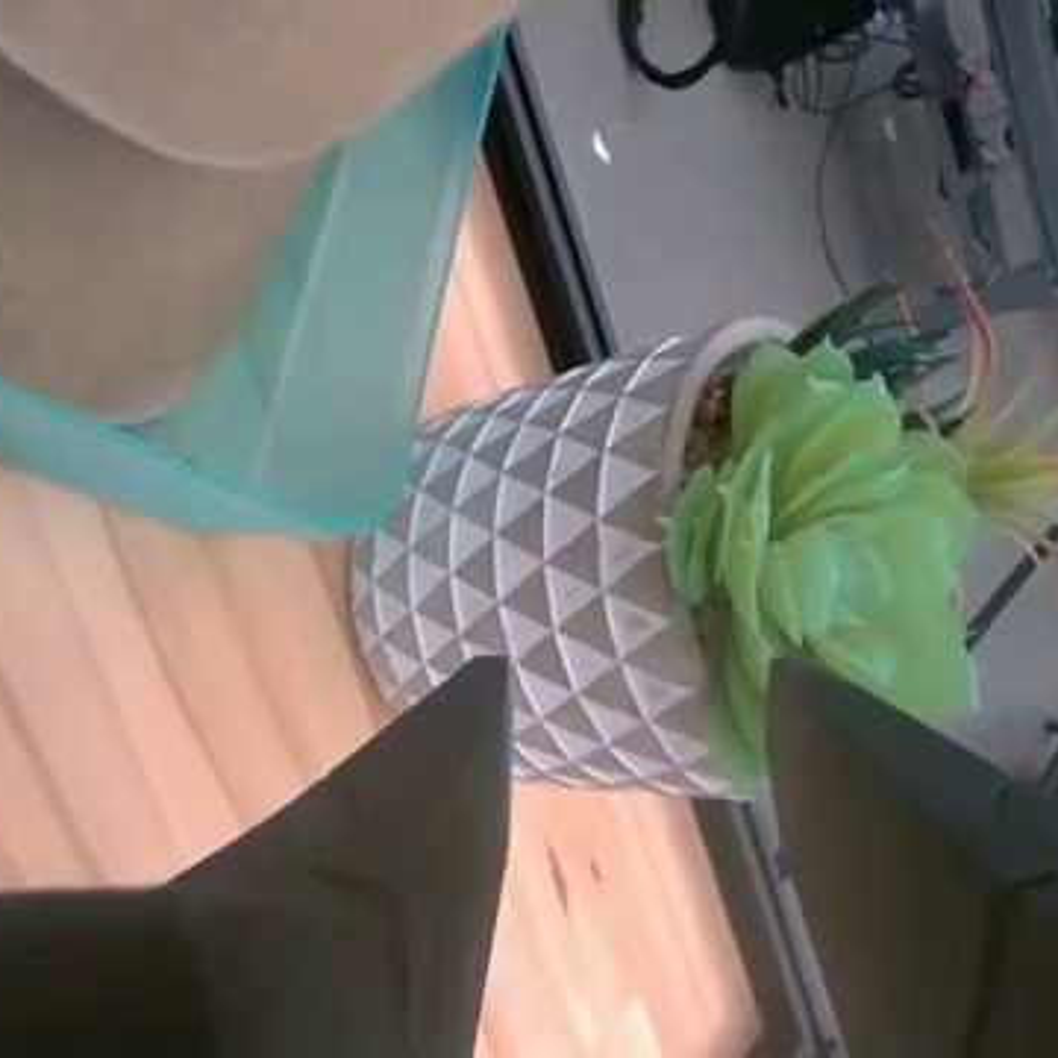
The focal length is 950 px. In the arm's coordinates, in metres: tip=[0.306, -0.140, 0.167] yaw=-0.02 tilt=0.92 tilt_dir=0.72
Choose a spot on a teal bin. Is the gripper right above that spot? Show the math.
Teal bin: pixel (277, 456)
Spot straight below the gripper: (88, 711)
Offset right in the picture: about 0.044 m
Offset up in the picture: about 0.075 m
Picture right, in the arm's axes = (cos(yaw), sin(yaw)) = (cos(-0.02), sin(-0.02)) = (1.000, -0.020)
Picture up, in the arm's axes = (-sin(yaw), cos(yaw)) = (0.020, 1.000)
Move = offset right * picture right + offset up * picture up = 0.044 * (1.000, -0.020) + 0.075 * (0.020, 1.000) = (0.045, 0.074) m
New position = tip + move = (0.306, -0.140) + (0.045, 0.074) = (0.351, -0.066) m
Length of the move = sqrt(0.045^2 + 0.074^2) = 0.087 m
Lined up (within 0.02 m)? 0.087 >= 0.02, so no
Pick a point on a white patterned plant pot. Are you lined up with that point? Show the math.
White patterned plant pot: pixel (512, 571)
Spot straight below the gripper: (88, 711)
Offset right in the picture: about 0.072 m
Offset up in the picture: about 0.036 m
Picture right, in the arm's axes = (cos(yaw), sin(yaw)) = (cos(-0.02), sin(-0.02)) = (1.000, -0.020)
Picture up, in the arm's axes = (-sin(yaw), cos(yaw)) = (0.020, 1.000)
Move = offset right * picture right + offset up * picture up = 0.072 * (1.000, -0.020) + 0.036 * (0.020, 1.000) = (0.073, 0.035) m
New position = tip + move = (0.306, -0.140) + (0.073, 0.035) = (0.379, -0.105) m
Length of the move = sqrt(0.073^2 + 0.035^2) = 0.081 m
Lined up (within 0.02 m)? 0.081 >= 0.02, so no
